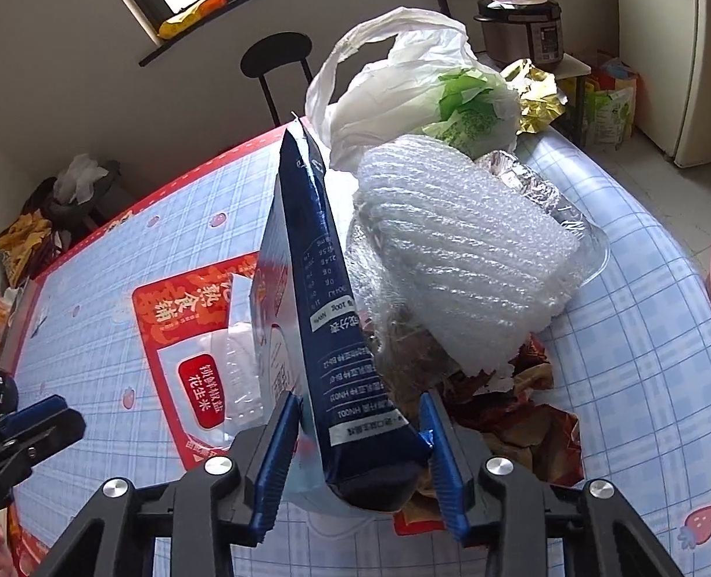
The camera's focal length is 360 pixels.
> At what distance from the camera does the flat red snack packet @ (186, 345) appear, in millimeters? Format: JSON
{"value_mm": 210}
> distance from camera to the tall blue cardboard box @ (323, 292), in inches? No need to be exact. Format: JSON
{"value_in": 4}
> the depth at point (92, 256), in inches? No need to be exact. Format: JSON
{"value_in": 23}
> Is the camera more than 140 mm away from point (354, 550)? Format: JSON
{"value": true}
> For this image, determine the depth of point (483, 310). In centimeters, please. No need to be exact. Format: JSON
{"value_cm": 12}
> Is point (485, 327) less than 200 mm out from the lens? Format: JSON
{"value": true}
